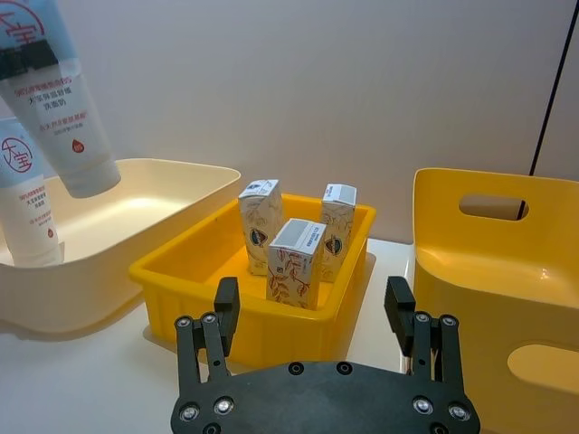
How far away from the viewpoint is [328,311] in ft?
0.82

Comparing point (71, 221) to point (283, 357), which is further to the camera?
point (71, 221)

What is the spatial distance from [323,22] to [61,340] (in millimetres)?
458

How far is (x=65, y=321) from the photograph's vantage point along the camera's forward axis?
311 millimetres

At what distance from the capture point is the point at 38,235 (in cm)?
40.2

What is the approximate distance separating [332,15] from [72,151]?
1.123 feet

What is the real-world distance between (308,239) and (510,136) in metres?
0.31

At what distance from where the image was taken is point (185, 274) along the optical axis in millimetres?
364

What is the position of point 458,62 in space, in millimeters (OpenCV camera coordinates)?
(197, -182, 416)

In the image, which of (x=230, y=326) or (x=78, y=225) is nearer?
(x=230, y=326)

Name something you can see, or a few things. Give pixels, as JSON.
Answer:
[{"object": "yellow plastic tray", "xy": [163, 268]}]

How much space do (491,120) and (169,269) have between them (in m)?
0.40

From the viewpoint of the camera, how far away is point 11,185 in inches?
14.58

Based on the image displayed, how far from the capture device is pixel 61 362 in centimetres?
29.4

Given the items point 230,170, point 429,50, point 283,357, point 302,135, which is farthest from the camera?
point 230,170

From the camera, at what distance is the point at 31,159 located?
39.7cm

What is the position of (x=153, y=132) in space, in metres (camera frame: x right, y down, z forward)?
(-0.238, -0.147, 0.612)

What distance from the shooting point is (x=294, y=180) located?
547 mm
